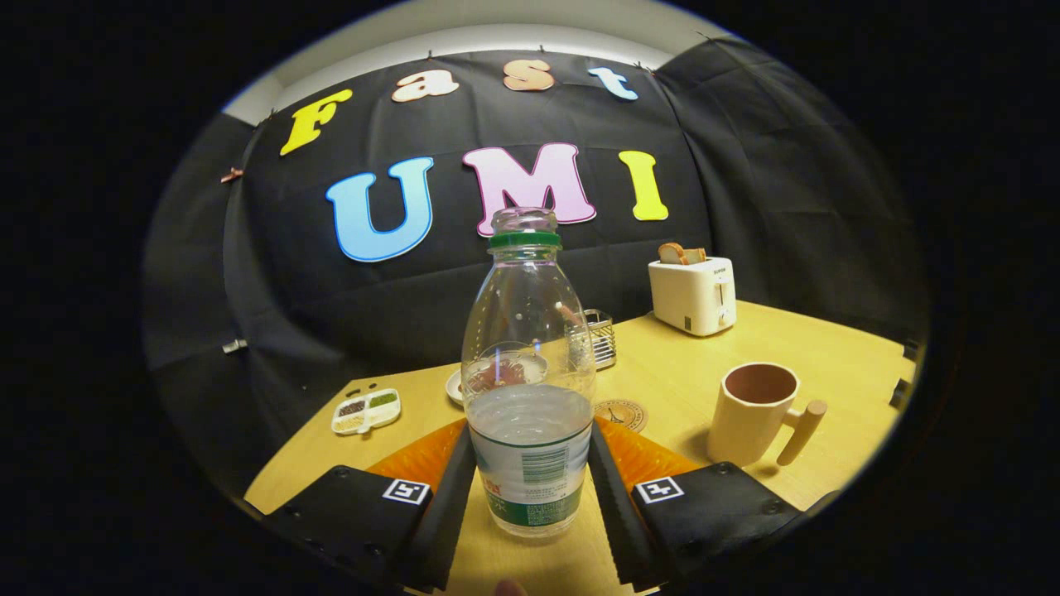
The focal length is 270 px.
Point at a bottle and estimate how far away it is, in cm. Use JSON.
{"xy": [527, 365], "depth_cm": 10.1}
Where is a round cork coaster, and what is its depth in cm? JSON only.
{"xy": [619, 410], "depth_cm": 34.3}
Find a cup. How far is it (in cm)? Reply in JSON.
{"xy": [759, 383], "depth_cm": 20.8}
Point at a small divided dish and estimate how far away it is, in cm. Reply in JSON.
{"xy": [369, 410], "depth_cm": 39.7}
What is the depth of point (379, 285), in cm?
59.5
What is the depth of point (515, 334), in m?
0.101
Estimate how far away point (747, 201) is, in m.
0.762
